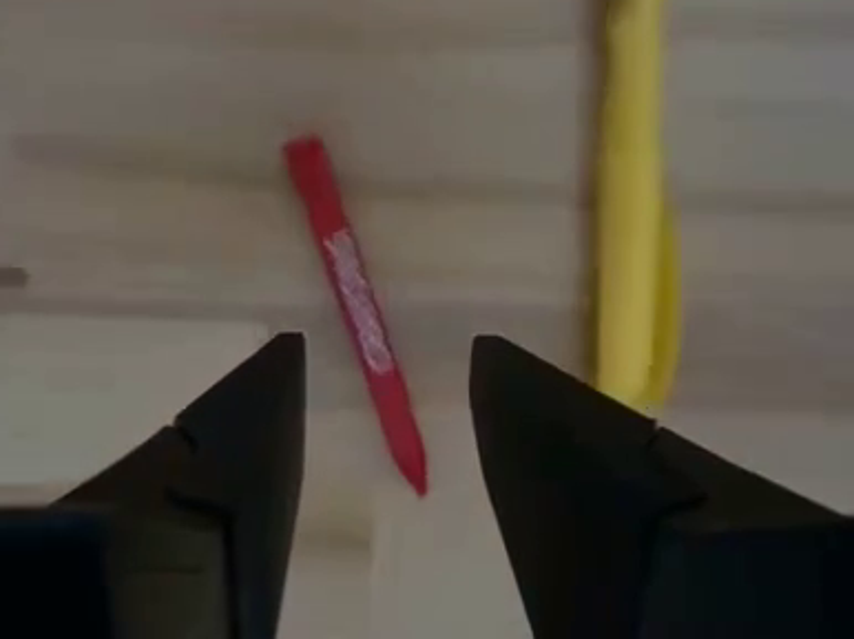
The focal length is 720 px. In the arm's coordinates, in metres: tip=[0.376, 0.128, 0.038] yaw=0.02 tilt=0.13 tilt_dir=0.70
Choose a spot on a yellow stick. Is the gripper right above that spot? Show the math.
Yellow stick: at (631, 131)
Spot straight below the gripper: (357, 279)
Error right in the picture ≈ 0.054 m
Error up in the picture ≈ 0.033 m
Picture right, in the arm's axes = (cos(yaw), sin(yaw)) = (cos(0.02), sin(0.02)) = (1.000, 0.020)
Picture up, in the arm's axes = (-sin(yaw), cos(yaw)) = (-0.020, 1.000)
Move = error right · picture right + error up · picture up = 0.054 · (1.000, 0.020) + 0.033 · (-0.020, 1.000) = (0.053, 0.034) m
Goal = tip + move = (0.376, 0.128) + (0.053, 0.034) = (0.429, 0.162) m
Length of the move = √(0.053² + 0.034²) = 0.063 m
Lined up (within 0.02 m)? 0.063 ≥ 0.02, so no
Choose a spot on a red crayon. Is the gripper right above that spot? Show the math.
Red crayon: at (355, 306)
Spot straight below the gripper: (357, 279)
Error right in the picture ≈ 0.000 m
Error up in the picture ≈ -0.006 m
Picture right, in the arm's axes = (cos(yaw), sin(yaw)) = (cos(0.02), sin(0.02)) = (1.000, 0.020)
Picture up, in the arm's axes = (-sin(yaw), cos(yaw)) = (-0.020, 1.000)
Move = error right · picture right + error up · picture up = 0.000 · (1.000, 0.020) + (-0.006) · (-0.020, 1.000) = (0.000, -0.006) m
Goal = tip + move = (0.376, 0.128) + (0.000, -0.006) = (0.376, 0.122) m
Length of the move = √(0.000² + (-0.006)²) = 0.006 m
Lined up (within 0.02 m)? 0.006 < 0.02, so yes
